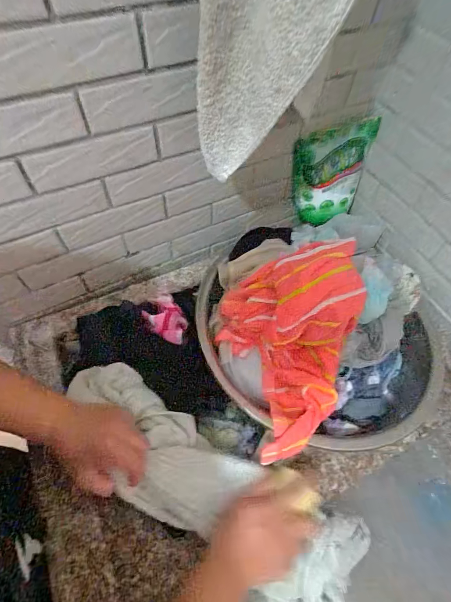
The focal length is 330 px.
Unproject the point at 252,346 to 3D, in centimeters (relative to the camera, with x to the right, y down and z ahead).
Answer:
(3.7, 6.3, 44.9)

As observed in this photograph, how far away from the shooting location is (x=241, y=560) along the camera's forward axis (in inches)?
14.35

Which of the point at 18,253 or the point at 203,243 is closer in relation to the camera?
the point at 18,253

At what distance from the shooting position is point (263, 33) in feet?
0.926

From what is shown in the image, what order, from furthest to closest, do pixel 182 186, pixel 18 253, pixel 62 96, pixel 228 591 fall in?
pixel 182 186 → pixel 18 253 → pixel 228 591 → pixel 62 96

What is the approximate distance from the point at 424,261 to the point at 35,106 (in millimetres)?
570

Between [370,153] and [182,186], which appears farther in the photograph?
[370,153]

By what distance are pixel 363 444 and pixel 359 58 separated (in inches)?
20.38

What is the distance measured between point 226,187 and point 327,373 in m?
0.315

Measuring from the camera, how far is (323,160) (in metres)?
0.547

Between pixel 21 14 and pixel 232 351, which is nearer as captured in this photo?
pixel 21 14

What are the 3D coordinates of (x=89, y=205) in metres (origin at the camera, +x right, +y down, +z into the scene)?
(-0.173, -0.121, 0.417)

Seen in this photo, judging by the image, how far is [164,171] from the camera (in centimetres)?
43.5

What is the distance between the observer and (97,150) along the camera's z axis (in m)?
0.370

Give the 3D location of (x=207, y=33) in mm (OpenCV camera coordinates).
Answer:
(-16, -242, 297)

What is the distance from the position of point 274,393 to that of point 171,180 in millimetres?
322

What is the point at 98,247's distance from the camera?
48.1 centimetres

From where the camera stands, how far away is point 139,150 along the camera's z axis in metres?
0.397

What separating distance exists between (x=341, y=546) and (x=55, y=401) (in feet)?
1.449

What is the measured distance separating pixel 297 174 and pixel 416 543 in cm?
62.2

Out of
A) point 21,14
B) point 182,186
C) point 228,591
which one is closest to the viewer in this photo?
point 21,14

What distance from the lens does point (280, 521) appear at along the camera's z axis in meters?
0.386

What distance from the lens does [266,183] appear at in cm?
54.8
